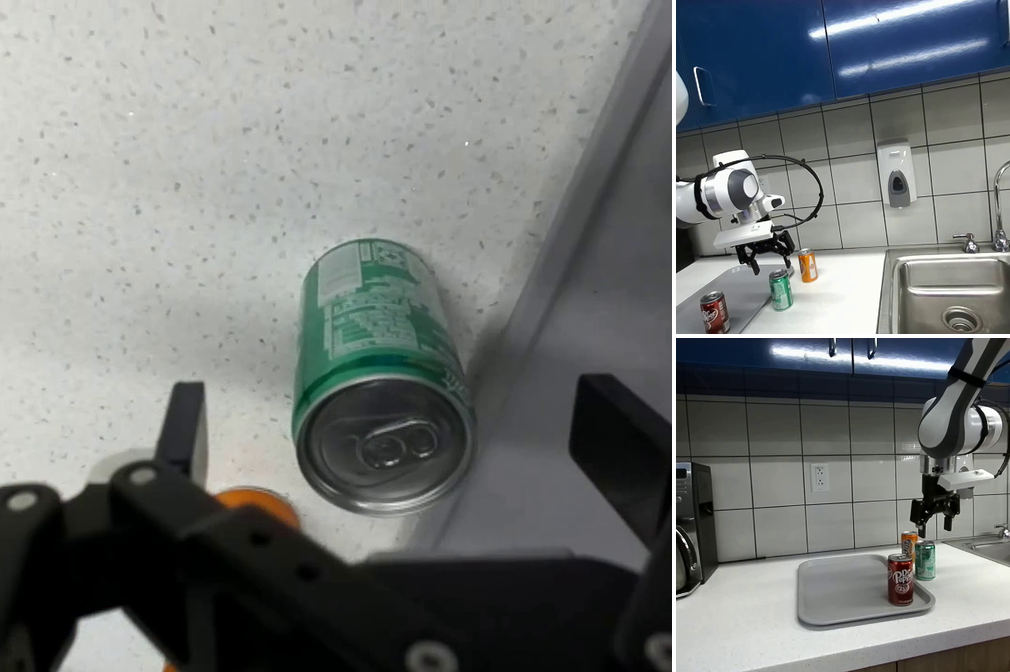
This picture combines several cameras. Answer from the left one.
Do you know how wide the green can at [373, 313] is in centimetres? Just the number.
5.2
How far away does the green can at [373, 313] sit from the point where this was shot in centimetres? Just the number.
22.1
